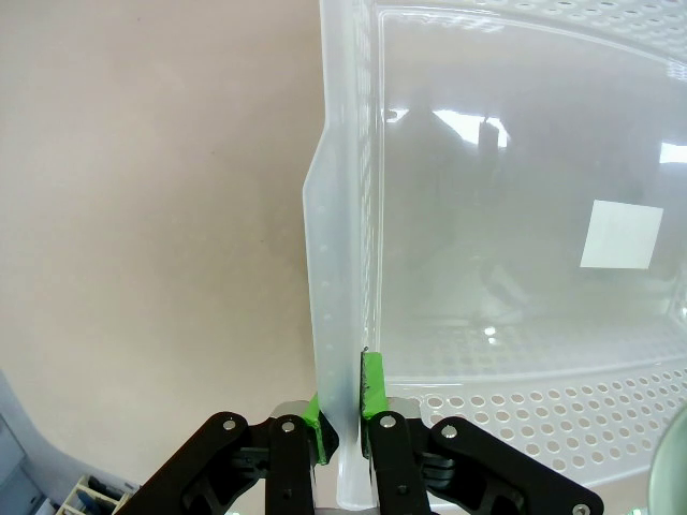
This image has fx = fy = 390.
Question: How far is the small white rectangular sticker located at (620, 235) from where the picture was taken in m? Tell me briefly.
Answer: About 0.170 m from the camera.

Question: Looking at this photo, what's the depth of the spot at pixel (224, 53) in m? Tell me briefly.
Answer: Maybe 0.166 m.

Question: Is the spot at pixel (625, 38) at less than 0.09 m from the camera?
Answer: No

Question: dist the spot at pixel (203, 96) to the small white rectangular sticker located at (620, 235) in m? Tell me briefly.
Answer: 0.230 m

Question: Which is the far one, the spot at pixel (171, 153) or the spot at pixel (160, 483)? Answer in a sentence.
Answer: My answer is the spot at pixel (171, 153).

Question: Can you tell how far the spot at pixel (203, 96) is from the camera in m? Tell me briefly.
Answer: Looks like 0.176 m.

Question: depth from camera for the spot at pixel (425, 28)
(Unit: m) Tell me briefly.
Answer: 0.150 m from the camera.

